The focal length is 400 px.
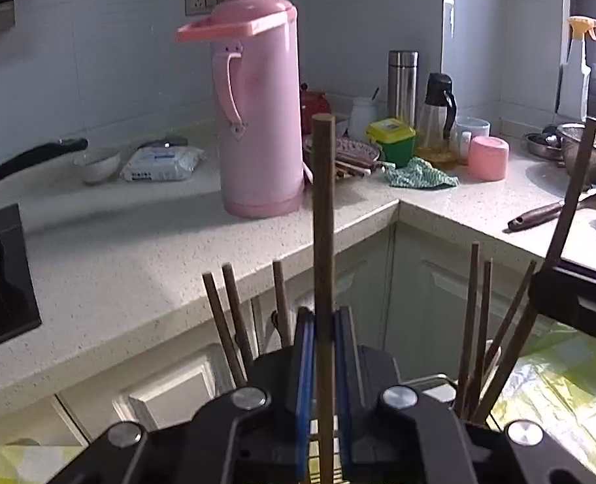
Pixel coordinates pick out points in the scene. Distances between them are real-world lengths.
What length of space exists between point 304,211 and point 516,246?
32.2 cm

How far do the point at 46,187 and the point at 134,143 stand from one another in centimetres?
23.9

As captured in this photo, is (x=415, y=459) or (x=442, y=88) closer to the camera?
(x=415, y=459)

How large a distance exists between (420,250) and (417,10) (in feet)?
1.656

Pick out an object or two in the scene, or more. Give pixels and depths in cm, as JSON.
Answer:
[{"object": "counter", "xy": [129, 262], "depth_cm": 51.6}, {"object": "yellow checked cloth", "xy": [587, 419], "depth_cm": 35.1}, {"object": "brown chopstick", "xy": [324, 209], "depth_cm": 11.4}, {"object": "pink thermos", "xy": [257, 98], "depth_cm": 52.2}]

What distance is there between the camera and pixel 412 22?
742mm

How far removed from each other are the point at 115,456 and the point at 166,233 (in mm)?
544

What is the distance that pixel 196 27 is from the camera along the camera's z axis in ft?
1.555

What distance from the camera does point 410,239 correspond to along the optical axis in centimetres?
68.5

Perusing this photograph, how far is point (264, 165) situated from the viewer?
0.574 metres

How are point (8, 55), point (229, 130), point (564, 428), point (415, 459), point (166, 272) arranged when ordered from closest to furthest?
point (415, 459)
point (564, 428)
point (166, 272)
point (229, 130)
point (8, 55)

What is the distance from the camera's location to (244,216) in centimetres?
61.7

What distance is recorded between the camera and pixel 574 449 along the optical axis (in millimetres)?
322

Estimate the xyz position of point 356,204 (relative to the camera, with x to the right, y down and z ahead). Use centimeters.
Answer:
(9.4, -6.1, 64.3)

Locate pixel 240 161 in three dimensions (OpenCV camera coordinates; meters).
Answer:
(-0.083, -0.116, 0.572)

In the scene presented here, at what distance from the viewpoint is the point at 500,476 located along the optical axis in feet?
0.206

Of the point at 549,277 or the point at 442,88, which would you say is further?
the point at 442,88

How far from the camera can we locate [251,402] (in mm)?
81
